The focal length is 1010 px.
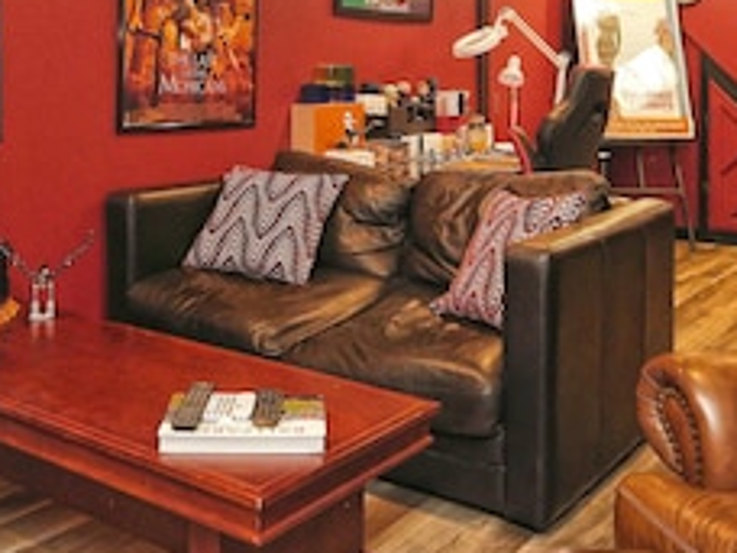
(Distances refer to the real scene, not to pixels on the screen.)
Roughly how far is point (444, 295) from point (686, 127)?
405 cm

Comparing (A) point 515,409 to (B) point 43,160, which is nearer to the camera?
(A) point 515,409

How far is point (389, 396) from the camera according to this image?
8.32 ft

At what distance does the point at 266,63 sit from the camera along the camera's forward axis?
4.40 m

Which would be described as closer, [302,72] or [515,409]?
[515,409]

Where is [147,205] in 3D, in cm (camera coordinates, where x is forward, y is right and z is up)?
(372, -83, 27)

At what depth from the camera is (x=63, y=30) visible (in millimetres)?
3449

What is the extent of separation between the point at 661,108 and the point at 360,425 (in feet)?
16.7

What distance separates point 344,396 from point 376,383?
46 centimetres

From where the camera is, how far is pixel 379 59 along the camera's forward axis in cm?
519

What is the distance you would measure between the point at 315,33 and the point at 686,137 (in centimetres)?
320

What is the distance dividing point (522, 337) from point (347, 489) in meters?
0.78

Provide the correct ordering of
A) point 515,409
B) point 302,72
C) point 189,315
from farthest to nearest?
point 302,72 > point 189,315 > point 515,409

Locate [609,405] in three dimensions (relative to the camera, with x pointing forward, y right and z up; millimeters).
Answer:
(3217, 733, -379)

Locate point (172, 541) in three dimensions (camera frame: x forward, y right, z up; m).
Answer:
(2.57, -0.48, -0.63)

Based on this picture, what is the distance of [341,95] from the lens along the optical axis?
15.2 ft

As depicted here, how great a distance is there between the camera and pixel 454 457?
9.80 feet

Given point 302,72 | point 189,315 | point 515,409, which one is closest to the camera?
point 515,409

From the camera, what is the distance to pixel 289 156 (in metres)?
4.27

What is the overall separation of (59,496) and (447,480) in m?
1.08

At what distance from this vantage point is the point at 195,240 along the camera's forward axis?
3.90m

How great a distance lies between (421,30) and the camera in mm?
5475
